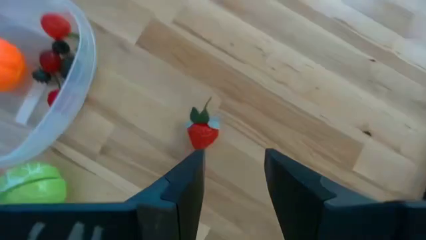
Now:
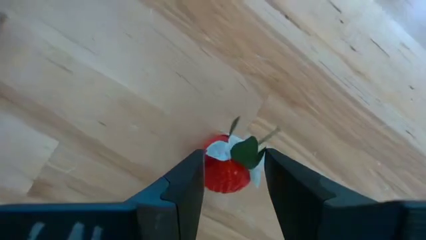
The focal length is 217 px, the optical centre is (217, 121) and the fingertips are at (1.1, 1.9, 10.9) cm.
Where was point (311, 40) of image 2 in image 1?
[247, 66]
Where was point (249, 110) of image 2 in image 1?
[214, 105]
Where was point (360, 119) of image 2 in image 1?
[286, 108]
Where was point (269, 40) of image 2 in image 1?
[223, 68]
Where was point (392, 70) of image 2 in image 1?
[302, 79]
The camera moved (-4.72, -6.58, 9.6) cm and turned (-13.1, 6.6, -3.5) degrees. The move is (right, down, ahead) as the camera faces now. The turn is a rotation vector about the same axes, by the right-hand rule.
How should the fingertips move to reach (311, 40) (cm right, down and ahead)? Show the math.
Match in image 1: (247, 66)
Lens distortion: small
Corrected for the turn = (247, 66) rotated by (13.1, -6.6, 3.5) degrees = (228, 11)
Shift in x = 228 - 311 = -83 px
Pixels from centre = 228 - 217 = 11 px
Depth = (focal length × move right - pixels from centre × move ahead) / shift = (217 × (-4.72) - 11 × 9.6) / (-83) = (-1024.24 - 105.6) / (-83) = -1129.84 / (-83) = 13.6 cm
Right of the camera = (x - centre x) × depth / focal length = (311 - 217) × 13.6 / 217 = 5.9 cm
Down from the camera = (y - centre y) × depth / focal length = (40 - 121) × 13.6 / 217 = -5.1 cm
From the fingertips = (right, down, depth) - fingertips = (5.9, -5.1, 13.6) - (1.1, 1.9, 10.9) = (4.8, -7.0, 2.7) cm
Is that point where the fingertips would close? no
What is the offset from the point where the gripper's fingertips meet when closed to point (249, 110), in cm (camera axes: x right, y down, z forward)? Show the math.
Match in image 1: (214, 105)
Lens distortion: small
Corrected for the turn = (214, 105) rotated by (13.1, -6.6, 3.5) degrees = (191, 52)
Shift in x = 191 - 249 = -58 px
Pixels from centre = 191 - 217 = -26 px
Depth = (focal length × move right - pixels from centre × move ahead) / shift = (217 × (-4.72) - (-26) × 9.6) / (-58) = (-1024.24 - (-249.6)) / (-58) = -774.64 / (-58) = 13.4 cm
Right of the camera = (x - centre x) × depth / focal length = (249 - 217) × 13.4 / 217 = 2.0 cm
Down from the camera = (y - centre y) × depth / focal length = (110 - 121) × 13.4 / 217 = -0.7 cm
From the fingertips = (right, down, depth) - fingertips = (2.0, -0.7, 13.4) - (1.1, 1.9, 10.9) = (0.9, -2.6, 2.5) cm
Is that point where the fingertips would close? no
